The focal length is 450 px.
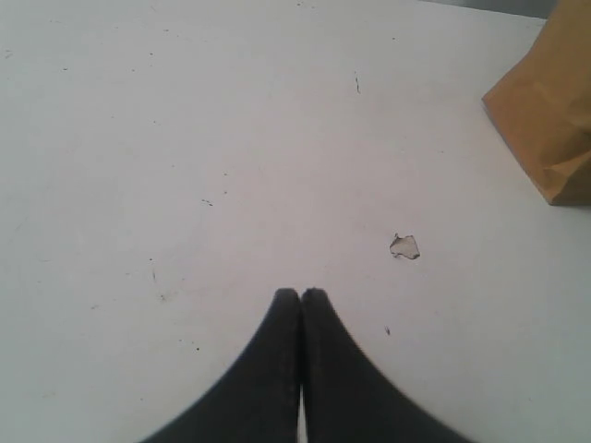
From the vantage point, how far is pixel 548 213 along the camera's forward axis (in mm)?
362

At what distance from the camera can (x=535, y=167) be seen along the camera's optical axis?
14.97 inches

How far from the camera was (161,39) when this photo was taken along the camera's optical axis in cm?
48.2

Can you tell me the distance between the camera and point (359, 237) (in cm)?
31.5

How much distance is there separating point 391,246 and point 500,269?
76 millimetres

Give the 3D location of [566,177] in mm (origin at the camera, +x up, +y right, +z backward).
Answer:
(18, 206, -348)

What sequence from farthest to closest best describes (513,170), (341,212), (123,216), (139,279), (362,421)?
(513,170), (341,212), (123,216), (139,279), (362,421)

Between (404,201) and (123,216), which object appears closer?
(123,216)

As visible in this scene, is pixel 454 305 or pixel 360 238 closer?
pixel 454 305

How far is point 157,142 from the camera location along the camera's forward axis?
36.0 cm

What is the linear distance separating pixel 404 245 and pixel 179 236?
152mm

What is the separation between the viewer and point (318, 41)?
526 mm

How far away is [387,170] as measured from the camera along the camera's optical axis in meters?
0.37

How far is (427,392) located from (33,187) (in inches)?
10.95

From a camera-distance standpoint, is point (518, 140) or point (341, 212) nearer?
point (341, 212)

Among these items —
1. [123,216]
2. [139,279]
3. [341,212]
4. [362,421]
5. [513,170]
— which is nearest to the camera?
[362,421]

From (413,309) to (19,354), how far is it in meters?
0.22

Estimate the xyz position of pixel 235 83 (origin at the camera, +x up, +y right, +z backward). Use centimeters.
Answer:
(11.3, -5.6, -43.8)

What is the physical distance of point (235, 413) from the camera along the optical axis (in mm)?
66

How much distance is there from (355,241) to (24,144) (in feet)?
0.83

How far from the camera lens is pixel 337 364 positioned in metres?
0.08

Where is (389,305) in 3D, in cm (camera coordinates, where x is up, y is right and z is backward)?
(-6.4, 5.8, -27.9)

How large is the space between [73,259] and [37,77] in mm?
214
